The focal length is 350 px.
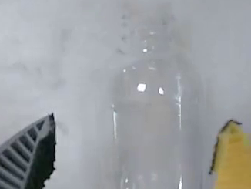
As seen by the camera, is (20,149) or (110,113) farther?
(110,113)

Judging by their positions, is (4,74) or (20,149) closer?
(20,149)

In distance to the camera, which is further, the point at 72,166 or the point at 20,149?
the point at 72,166

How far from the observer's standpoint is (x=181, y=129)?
167mm

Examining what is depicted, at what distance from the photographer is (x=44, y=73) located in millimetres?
149

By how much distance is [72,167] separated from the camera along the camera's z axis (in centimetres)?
17.2

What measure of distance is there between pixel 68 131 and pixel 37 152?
0.185 ft

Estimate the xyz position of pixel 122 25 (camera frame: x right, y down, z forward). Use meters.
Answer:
(-0.001, -0.028, 0.143)

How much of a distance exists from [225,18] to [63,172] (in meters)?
0.102

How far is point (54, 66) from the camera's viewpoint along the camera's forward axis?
148 millimetres

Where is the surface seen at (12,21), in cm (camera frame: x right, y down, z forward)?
(-4.6, -3.0, 13.8)

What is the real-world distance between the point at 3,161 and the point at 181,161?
98 millimetres

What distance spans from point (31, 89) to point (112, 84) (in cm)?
3.6

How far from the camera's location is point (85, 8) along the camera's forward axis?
0.138 m

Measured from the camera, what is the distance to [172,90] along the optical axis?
158 millimetres

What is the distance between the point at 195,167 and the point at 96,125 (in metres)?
0.052

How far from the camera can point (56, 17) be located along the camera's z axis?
0.456 feet

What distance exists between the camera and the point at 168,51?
0.493 ft

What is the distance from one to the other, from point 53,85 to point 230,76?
0.076 meters

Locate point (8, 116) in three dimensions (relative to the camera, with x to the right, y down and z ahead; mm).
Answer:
(-54, 10, 157)

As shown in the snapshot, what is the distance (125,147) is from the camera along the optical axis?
6.65 inches
